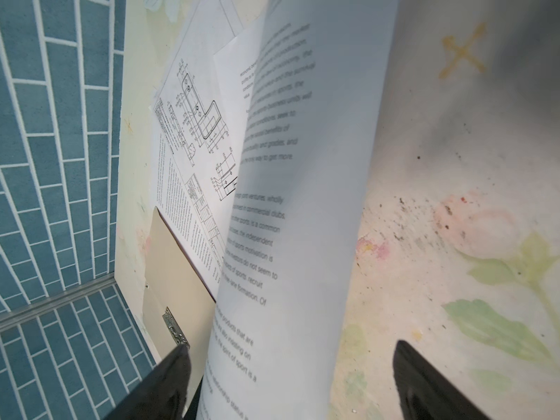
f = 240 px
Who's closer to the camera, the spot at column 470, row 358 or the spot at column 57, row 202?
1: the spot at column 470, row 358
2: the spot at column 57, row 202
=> 1: the spot at column 470, row 358
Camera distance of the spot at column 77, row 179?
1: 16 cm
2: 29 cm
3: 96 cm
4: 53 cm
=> 4: 53 cm
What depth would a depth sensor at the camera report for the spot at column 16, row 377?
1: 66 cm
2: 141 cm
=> 1: 66 cm
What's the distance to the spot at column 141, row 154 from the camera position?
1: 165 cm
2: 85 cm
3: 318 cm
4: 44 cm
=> 4: 44 cm
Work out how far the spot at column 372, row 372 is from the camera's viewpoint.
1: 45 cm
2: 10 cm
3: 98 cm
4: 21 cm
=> 4: 21 cm
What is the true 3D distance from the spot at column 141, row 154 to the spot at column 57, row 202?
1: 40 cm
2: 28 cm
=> 2: 28 cm
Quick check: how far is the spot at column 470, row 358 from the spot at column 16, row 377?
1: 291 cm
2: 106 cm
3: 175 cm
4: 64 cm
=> 2: 106 cm
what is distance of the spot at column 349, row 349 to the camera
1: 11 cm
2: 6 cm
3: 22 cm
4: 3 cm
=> 3: 22 cm
